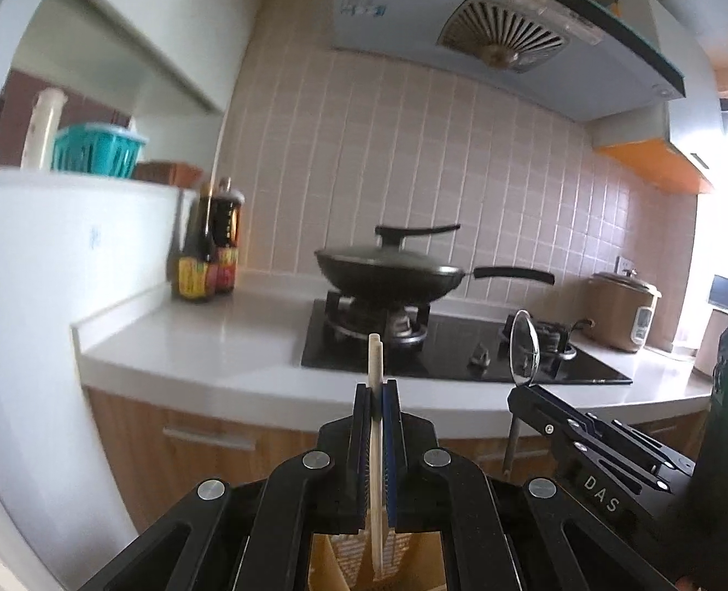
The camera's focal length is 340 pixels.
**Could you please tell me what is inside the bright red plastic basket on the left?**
The plastic basket on the left is actually teal, and its contents can't be clearly seen.

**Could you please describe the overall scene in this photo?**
This is a home kitchen with pale wall tiles, wooden cabinet fronts and cooking equipment along a counter. Black gripper jaws in the foreground are closed around or lined up with a thin, pale stick above a light-coloured container. Bottles and a basket can be seen to the left.

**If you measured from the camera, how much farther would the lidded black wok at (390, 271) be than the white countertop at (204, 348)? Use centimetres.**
10

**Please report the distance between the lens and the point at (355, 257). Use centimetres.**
59

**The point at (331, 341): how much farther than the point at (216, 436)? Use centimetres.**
20

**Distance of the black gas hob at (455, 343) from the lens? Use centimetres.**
71

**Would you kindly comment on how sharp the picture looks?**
Slightly soft and grainy, but readable.

